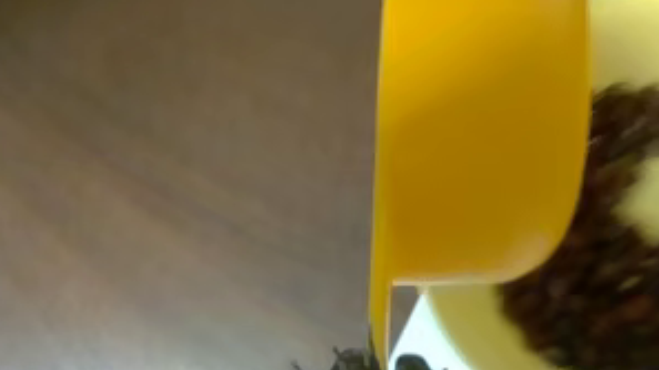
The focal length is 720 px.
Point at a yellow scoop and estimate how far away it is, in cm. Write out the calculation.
Position in the image: (482, 67)
Endpoints: (378, 131), (585, 140)
Size in pixels = √((585 − 378)² + (140 − 131)²) = 207 px
True size ≈ 3.3 cm
Distance = focal length × true size ÷ size in pixels = 720 × 3.3 ÷ 207 = 11.5 cm
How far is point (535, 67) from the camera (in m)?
0.11
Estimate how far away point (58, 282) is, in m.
0.44
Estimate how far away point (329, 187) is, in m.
0.35
